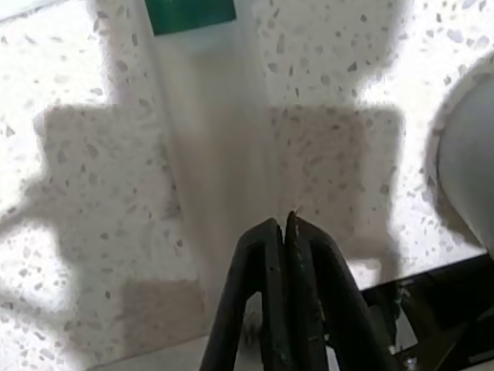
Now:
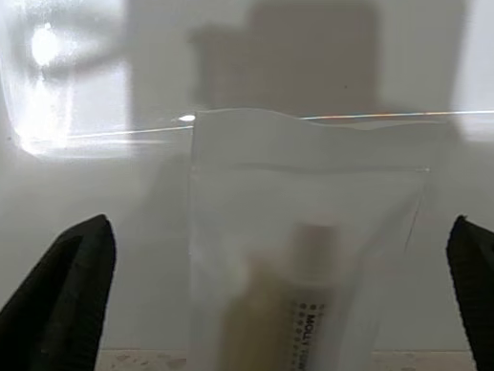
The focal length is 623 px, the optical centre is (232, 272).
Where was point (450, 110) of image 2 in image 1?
out of view
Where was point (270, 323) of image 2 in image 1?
out of view
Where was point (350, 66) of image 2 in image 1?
out of view
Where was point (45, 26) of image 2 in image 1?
out of view
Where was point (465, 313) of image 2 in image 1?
out of view
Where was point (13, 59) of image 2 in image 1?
out of view
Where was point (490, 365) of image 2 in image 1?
on the gripper
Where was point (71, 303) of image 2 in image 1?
on the gripper
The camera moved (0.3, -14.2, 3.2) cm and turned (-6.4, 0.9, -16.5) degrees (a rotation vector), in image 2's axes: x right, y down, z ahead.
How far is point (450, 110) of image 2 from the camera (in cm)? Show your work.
In image 1: out of view, so can't triangulate
Estimated depth ~ 22.7 cm
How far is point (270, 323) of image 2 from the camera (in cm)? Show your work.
In image 1: out of view, so can't triangulate
Estimated depth ~ 11.5 cm
